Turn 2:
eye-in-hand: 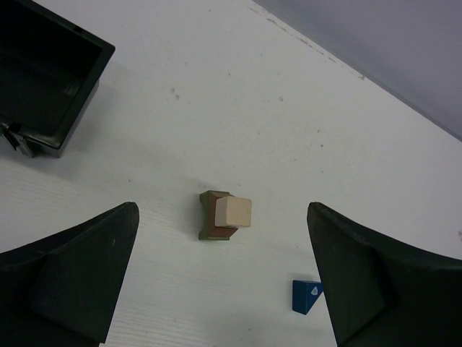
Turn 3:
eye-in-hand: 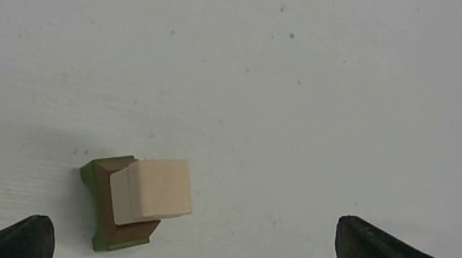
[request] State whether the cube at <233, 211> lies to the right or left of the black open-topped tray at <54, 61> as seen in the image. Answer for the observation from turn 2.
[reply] right
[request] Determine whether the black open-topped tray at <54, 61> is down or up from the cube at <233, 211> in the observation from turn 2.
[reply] up
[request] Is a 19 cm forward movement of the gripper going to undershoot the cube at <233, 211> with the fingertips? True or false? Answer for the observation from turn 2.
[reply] false
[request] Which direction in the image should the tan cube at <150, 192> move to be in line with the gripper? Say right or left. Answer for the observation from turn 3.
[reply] right
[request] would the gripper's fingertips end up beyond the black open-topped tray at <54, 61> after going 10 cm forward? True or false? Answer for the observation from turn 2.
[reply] false
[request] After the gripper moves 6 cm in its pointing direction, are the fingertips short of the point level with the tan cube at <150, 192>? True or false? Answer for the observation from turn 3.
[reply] true
